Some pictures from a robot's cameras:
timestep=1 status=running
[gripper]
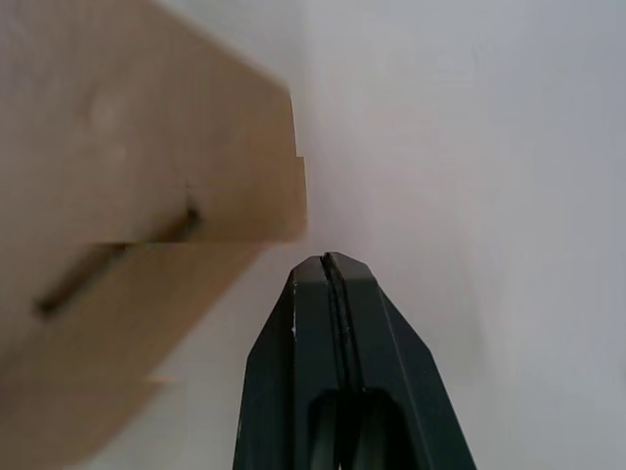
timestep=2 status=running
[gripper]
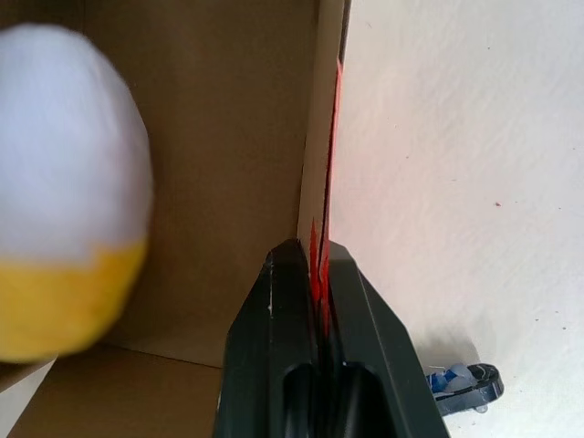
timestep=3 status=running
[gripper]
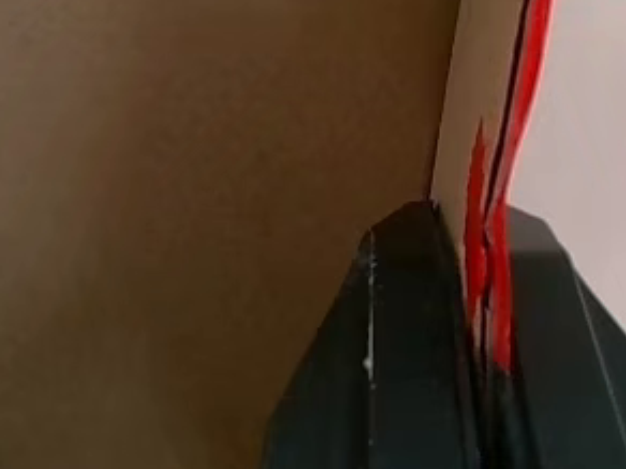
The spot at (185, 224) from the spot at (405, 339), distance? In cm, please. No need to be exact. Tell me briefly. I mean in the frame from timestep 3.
Around 5 cm, point to point.
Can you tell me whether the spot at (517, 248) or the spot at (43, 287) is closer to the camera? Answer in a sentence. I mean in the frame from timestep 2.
It looks like the spot at (43, 287) is nearer.
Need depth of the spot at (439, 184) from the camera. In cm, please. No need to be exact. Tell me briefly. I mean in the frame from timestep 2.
About 14 cm.
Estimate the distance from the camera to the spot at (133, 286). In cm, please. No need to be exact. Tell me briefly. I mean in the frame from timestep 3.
11 cm or so.
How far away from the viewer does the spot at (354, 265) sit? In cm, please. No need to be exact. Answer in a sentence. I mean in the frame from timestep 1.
That's 8 cm.
